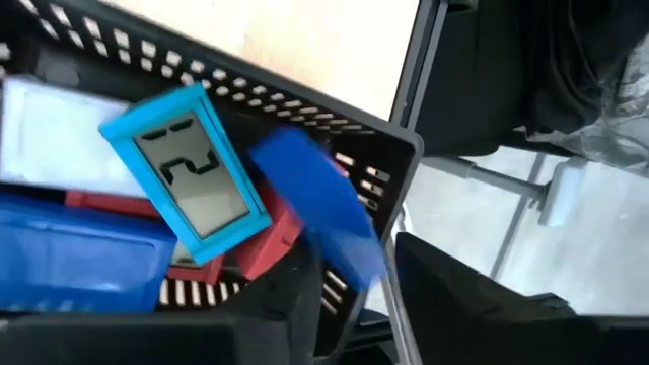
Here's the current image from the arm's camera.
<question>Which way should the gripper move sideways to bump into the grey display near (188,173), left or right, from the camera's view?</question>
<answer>Left.</answer>
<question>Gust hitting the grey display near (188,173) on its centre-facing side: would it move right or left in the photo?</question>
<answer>Left.</answer>
